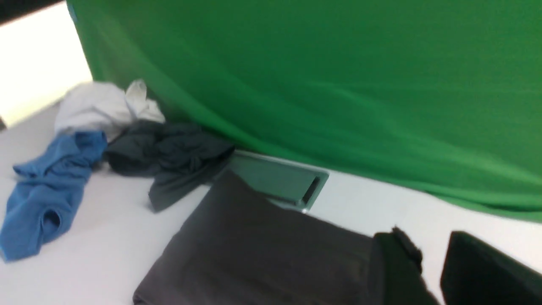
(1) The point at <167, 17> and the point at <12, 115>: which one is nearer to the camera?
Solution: the point at <167, 17>
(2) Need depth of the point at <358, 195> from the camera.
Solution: approx. 0.68 m
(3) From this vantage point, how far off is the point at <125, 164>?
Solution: approx. 0.79 m
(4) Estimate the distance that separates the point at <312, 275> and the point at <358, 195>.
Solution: approx. 0.20 m
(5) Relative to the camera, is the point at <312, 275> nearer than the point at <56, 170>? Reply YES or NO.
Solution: YES
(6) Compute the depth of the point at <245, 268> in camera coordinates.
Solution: approx. 0.55 m
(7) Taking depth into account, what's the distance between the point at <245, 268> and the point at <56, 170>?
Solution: approx. 0.45 m
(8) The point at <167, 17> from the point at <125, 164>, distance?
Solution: approx. 0.30 m
